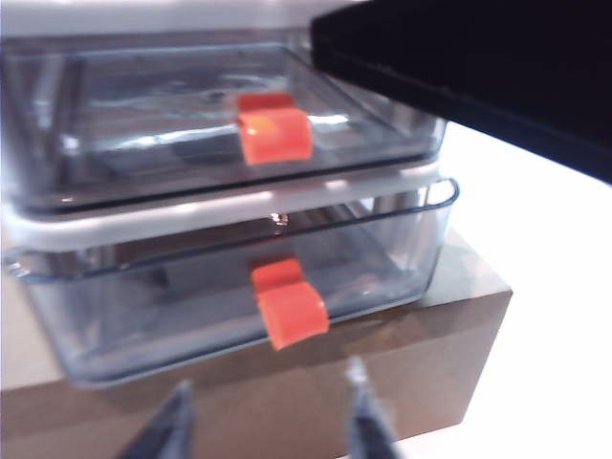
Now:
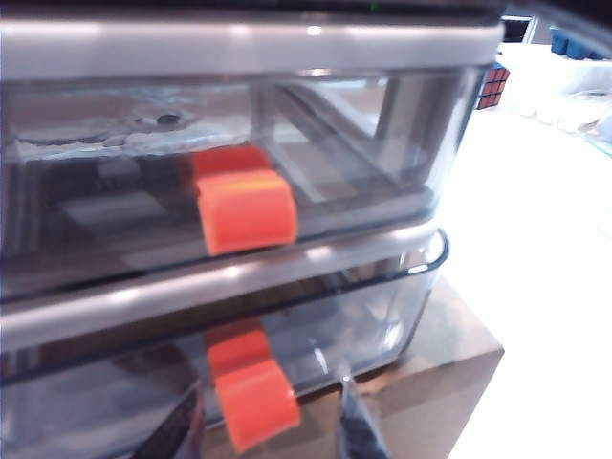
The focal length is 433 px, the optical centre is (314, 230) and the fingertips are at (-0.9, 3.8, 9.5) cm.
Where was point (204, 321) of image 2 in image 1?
[245, 238]
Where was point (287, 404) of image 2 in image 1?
[318, 311]
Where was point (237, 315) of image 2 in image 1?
[274, 235]
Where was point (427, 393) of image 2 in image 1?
[445, 328]
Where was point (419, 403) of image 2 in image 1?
[437, 336]
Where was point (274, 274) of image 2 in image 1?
[300, 197]
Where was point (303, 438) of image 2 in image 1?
[332, 359]
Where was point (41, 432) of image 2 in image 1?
[118, 330]
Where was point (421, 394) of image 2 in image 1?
[438, 328]
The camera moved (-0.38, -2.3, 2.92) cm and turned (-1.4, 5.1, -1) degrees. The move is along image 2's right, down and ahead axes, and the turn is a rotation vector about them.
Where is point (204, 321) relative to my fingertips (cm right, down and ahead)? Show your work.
Match in image 1: (245, 238)
Lens distortion: small
With the camera's turn undone = (245, 238) rotated by (1.4, -5.1, 1) degrees = (205, 226)
Disparity in y = 226 − 321 = -95 px
Pixels from centre = 226 − 230 = -4 px
Depth = (focal length × move down − pixels from centre × move ahead) ÷ disparity = (433 × (-2.3) − (-4) × 2.92) ÷ (-95) = (-995.9 − (-11.68)) ÷ (-95) = -984.22 ÷ (-95) = 10.4 cm
Right of the camera = (x − centre x) × depth ÷ focal length = (204 − 314) × 10.4 ÷ 433 = -2.6 cm
Down from the camera = (y − centre y) × depth ÷ focal length = (321 − 230) × 10.4 ÷ 433 = 2.2 cm
Offset = (right, down, depth) − fingertips = (-2.6, 2.2, 10.4) − (-0.9, 3.8, 9.5) = (-1.7, -1.6, 0.9) cm
If I closed now, would that point be between the fingertips? no
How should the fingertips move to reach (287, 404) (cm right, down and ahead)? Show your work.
Match in image 1: (318, 311)
Lens distortion: small
With the camera's turn undone = (318, 311) rotated by (1.4, -5.1, 1) degrees = (278, 300)
Disparity in y = 300 − 404 = -104 px
Pixels from centre = 300 − 230 = 70 px
Depth = (focal length × move down − pixels from centre × move ahead) ÷ disparity = (433 × (-2.3) − 70 × 2.92) ÷ (-104) = (-995.9 − 204.4) ÷ (-104) = -1200.3 ÷ (-104) = 11.5 cm
Right of the camera = (x − centre x) × depth ÷ focal length = (287 − 314) × 11.5 ÷ 433 = -0.7 cm
Down from the camera = (y − centre y) × depth ÷ focal length = (404 − 230) × 11.5 ÷ 433 = 4.6 cm
Offset = (right, down, depth) − fingertips = (-0.7, 4.6, 11.5) − (-0.9, 3.8, 9.5) = (0.2, 0.8, 2.0) cm
If I closed now, would that point be between the fingertips? maybe
